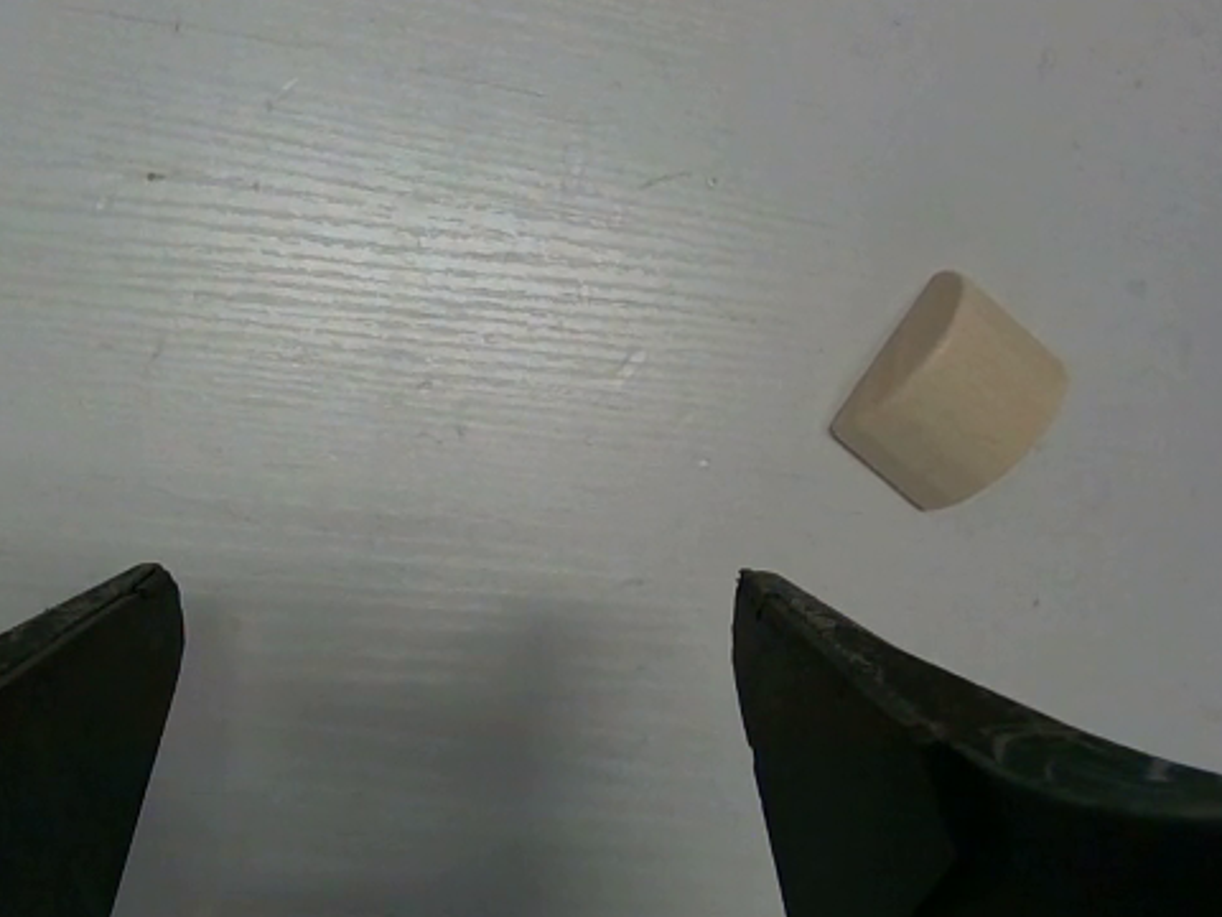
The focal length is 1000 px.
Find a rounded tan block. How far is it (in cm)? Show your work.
Location: (961, 388)
Edges: (886, 477), (1017, 321)
Size in the image = √((1017 - 886)² + (477 - 321)²) = 204 px
Physical size ≈ 4.0 cm
Distance = focal length · physical size / size in the image = 1000 · 4.0 / 204 = 19.6 cm
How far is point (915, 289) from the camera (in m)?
0.214
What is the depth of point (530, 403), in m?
0.200
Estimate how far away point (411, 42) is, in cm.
19.4
